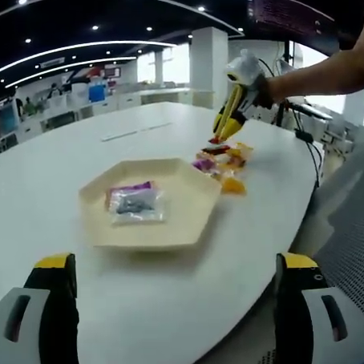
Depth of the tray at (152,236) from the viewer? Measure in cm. The depth is 20.8 centimeters.
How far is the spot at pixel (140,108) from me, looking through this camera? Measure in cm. The spot at pixel (140,108) sits about 105.7 centimeters away.
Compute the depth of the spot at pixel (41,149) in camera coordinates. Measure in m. I'd estimate 0.520 meters.
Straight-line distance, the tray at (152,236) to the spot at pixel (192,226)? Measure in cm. My estimate is 5.5 centimeters.
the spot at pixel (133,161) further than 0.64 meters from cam no
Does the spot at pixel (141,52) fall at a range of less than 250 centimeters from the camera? no
